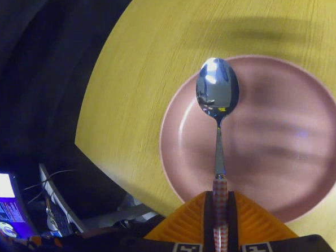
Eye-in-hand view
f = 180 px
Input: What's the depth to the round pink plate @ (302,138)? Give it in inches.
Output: About 6 in
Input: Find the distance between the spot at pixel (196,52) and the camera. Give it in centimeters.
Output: About 25 cm
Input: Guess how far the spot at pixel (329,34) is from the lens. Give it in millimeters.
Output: About 132 mm
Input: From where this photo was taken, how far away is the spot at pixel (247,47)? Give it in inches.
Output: About 8 in
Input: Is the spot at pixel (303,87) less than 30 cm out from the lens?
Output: Yes
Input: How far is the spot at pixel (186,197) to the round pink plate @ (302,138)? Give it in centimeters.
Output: About 15 cm
